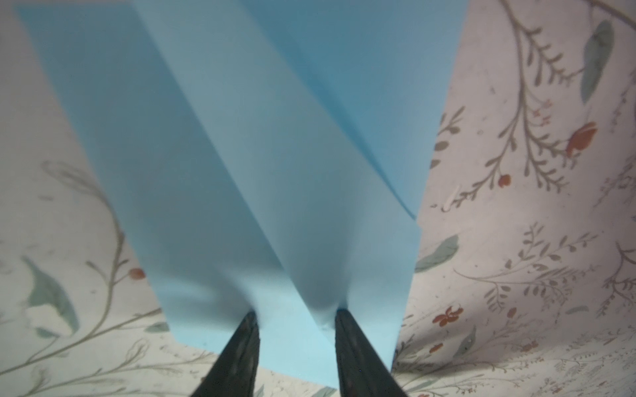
Query: I need to know: is the surface at column 294, row 190 over 10 centimetres from the camera?
a: No
b: Yes
Result: a
Query: Which is closer to where the photo was taken from, the folded blue paper at pixel column 257, row 154 or the surface at column 323, row 286?
a: the folded blue paper at pixel column 257, row 154
b: the surface at column 323, row 286
Result: a
Query: Quick one: depth of the surface at column 45, row 306?
a: 7.5 centimetres
b: 24.2 centimetres
c: 43.5 centimetres
d: 13.4 centimetres
Result: a
